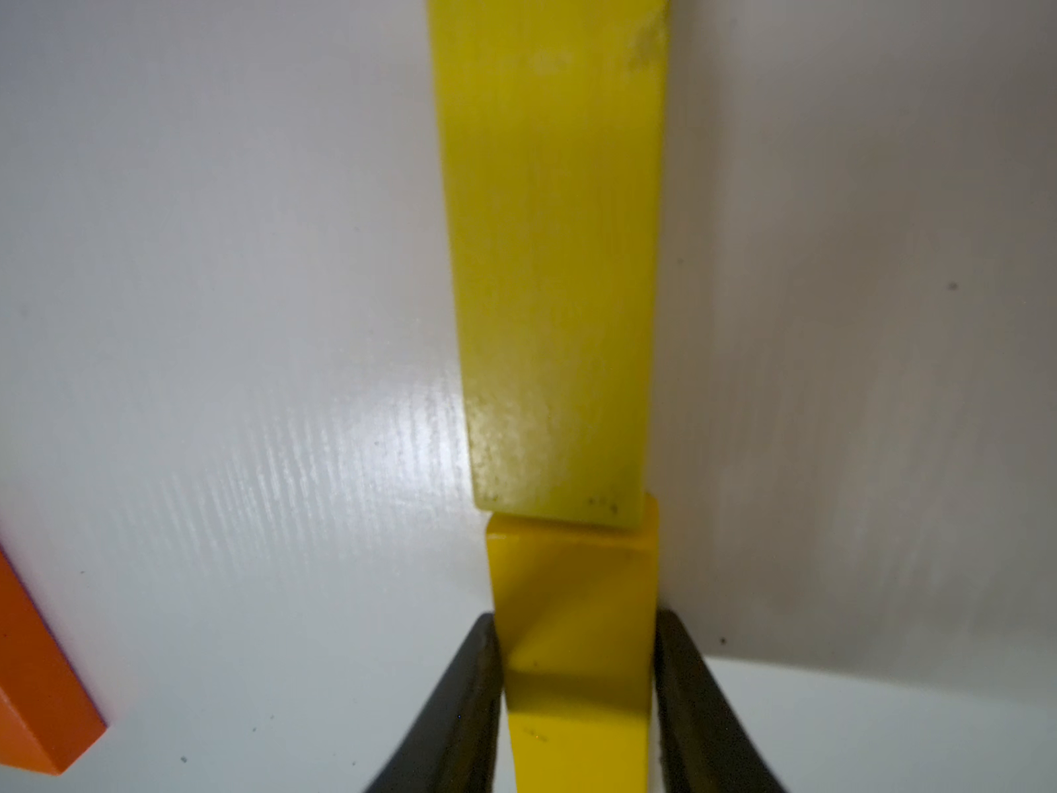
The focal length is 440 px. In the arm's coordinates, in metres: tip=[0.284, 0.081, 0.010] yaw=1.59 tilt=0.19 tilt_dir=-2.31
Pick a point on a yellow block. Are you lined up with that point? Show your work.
Yellow block: pixel (549, 75)
Going straight down, the gripper lands at: (573, 641)
Gap right in the picture ≈ -0.002 m
Gap up in the picture ≈ 0.096 m
Picture right, in the arm's axes = (cos(yaw), sin(yaw)) = (cos(1.59), sin(1.59)) = (-0.019, 1.000)
Picture up, in the arm's axes = (-sin(yaw), cos(yaw)) = (-1.000, -0.019)
Move = gap right × picture right + gap up × picture up = -0.002 × (-0.019, 1.000) + 0.096 × (-1.000, -0.019) = (-0.096, -0.004) m
New position = tip + move = (0.284, 0.081) + (-0.096, -0.004) = (0.188, 0.077) m
Length of the move = √((-0.096)² + (-0.004)²) = 0.096 m
Lined up (within 0.02 m)? 0.096 ≥ 0.02, so no
